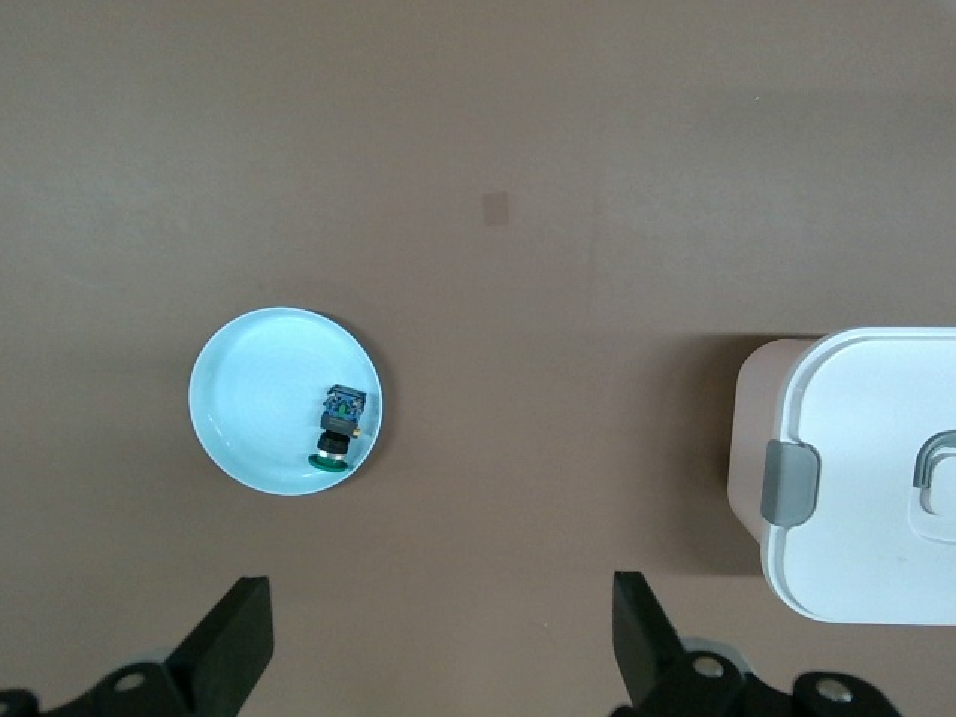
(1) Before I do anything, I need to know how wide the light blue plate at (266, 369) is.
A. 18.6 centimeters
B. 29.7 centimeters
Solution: A
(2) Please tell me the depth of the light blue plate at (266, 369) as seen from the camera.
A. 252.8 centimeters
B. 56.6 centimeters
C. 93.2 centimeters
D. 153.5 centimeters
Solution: B
